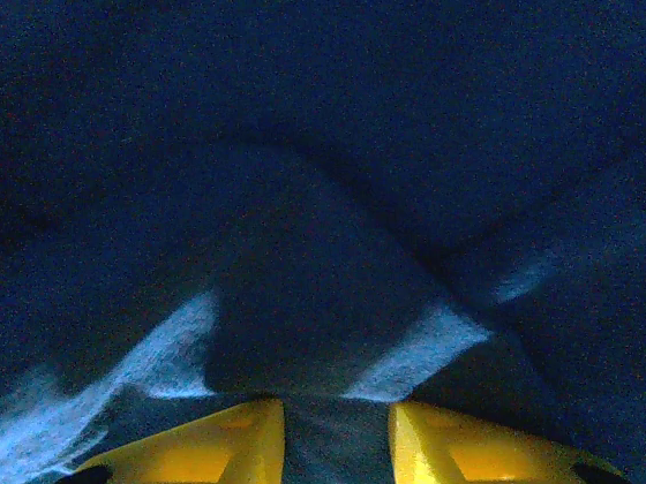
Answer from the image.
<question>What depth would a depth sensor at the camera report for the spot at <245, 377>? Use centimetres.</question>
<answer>8.3 cm or so.</answer>
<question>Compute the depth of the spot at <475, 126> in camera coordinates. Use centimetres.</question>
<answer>Roughly 6.2 cm.</answer>
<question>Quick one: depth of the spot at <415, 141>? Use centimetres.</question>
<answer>It's roughly 6.4 cm from the lens.</answer>
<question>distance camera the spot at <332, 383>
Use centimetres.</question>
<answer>It's roughly 8.2 cm from the lens.</answer>
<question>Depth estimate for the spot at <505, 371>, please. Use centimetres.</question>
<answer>Around 7.8 cm.</answer>
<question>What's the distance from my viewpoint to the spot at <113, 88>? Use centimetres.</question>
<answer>6.5 cm from the camera.</answer>
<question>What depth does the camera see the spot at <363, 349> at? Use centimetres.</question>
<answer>It's 7.9 cm away.</answer>
